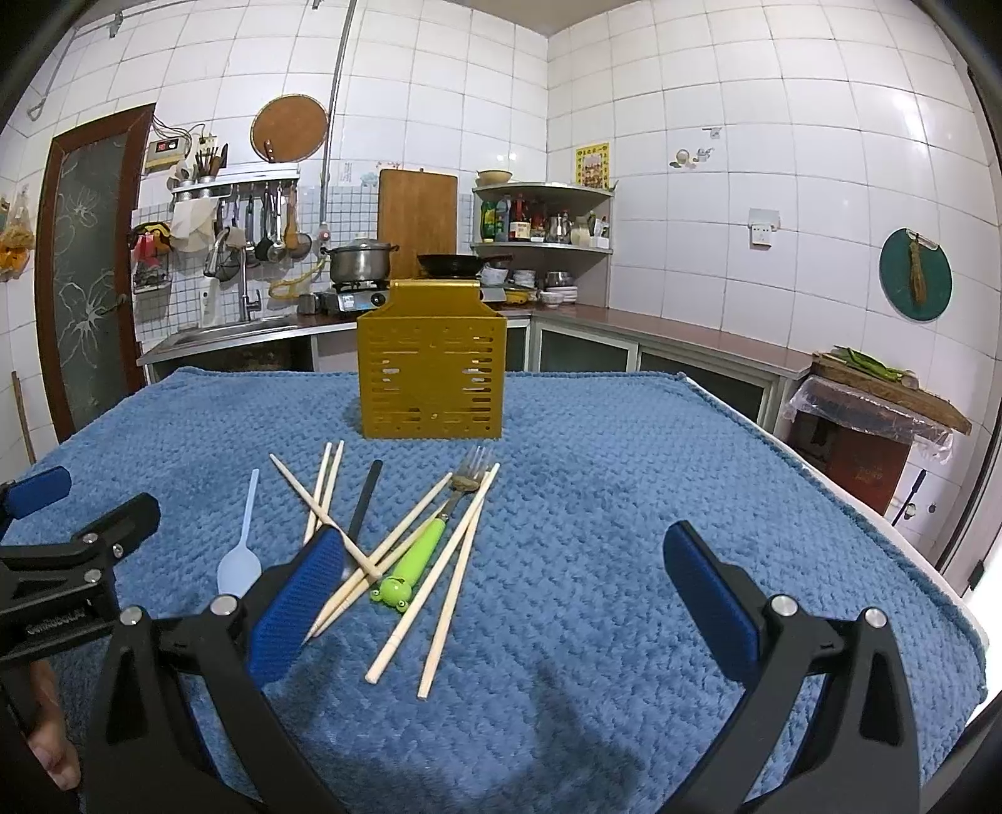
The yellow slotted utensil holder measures 15.2 cm across.
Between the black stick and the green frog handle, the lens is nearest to the green frog handle.
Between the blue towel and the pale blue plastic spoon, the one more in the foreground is the pale blue plastic spoon.
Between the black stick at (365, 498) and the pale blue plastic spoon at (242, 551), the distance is 11.4 cm.
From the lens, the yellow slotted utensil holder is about 38.7 cm away.
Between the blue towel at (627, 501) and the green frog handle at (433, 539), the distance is 16.5 cm.
